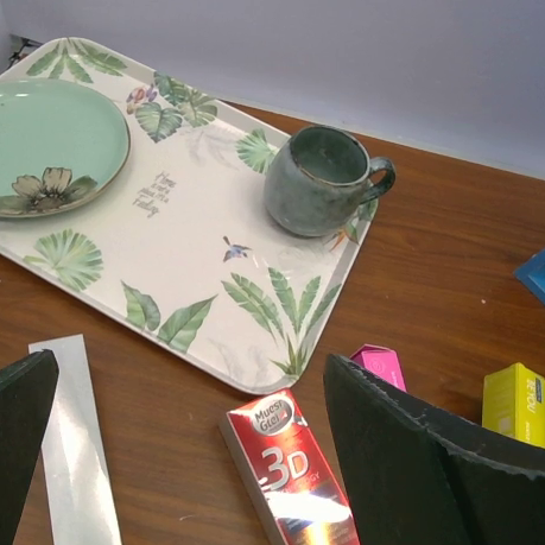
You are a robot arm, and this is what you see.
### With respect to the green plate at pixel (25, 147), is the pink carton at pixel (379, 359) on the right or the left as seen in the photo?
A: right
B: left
A

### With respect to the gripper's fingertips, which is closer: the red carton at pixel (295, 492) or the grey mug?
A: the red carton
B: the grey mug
A

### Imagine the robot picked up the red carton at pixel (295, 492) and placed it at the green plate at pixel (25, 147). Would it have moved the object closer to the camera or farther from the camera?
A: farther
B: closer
A

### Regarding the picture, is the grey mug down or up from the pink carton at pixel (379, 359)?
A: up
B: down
A

